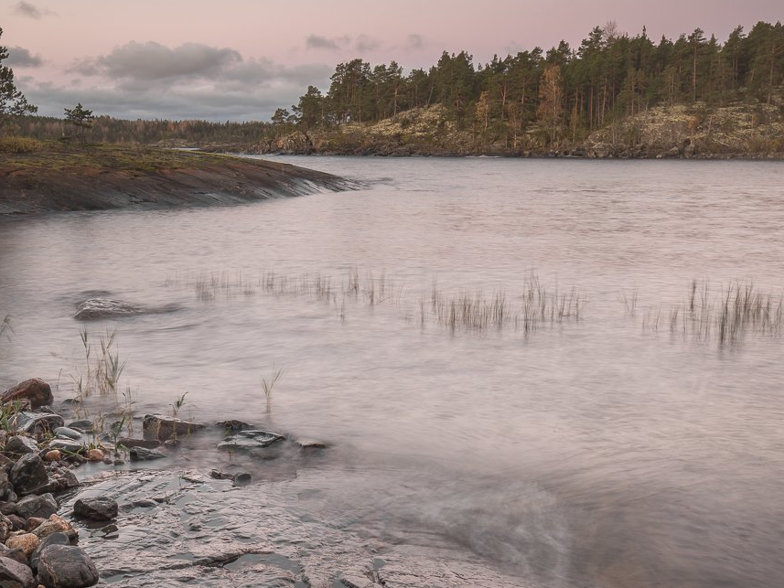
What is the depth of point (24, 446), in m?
7.465
